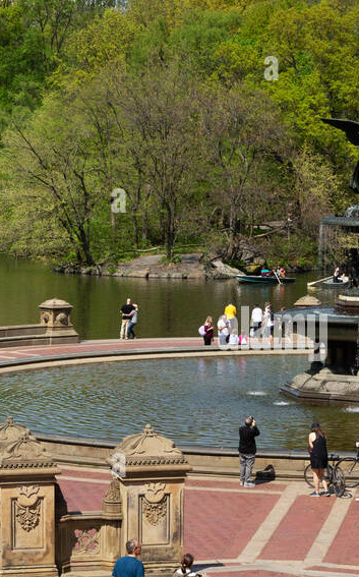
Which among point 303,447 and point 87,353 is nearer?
point 303,447

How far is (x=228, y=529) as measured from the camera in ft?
71.5

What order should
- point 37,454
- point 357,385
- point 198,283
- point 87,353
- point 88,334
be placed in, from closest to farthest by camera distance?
point 37,454 < point 357,385 < point 87,353 < point 88,334 < point 198,283

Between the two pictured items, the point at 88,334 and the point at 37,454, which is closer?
the point at 37,454

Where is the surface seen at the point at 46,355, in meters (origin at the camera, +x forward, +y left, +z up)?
(42.82, 3.84, -1.95)

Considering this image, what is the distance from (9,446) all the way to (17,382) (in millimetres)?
18648

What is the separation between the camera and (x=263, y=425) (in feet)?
99.2

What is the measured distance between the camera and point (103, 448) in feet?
86.6

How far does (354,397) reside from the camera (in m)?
33.1

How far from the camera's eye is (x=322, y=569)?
63.2ft

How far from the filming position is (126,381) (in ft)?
122

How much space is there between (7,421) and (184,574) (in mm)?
5288

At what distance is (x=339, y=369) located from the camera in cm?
3453

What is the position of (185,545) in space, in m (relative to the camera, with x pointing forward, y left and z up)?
(20.61, -0.08, -3.62)

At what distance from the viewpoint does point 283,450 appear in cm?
2696

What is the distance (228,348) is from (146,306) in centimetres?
2410

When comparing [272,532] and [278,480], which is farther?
[278,480]

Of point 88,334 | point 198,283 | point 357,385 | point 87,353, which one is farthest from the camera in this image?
point 198,283

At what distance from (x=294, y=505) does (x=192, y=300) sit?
46817mm

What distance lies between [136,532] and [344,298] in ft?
58.5

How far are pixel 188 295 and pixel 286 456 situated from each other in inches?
1864

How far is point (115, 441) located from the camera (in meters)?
27.4

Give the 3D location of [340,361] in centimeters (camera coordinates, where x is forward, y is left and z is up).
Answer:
(3451, -378, -172)
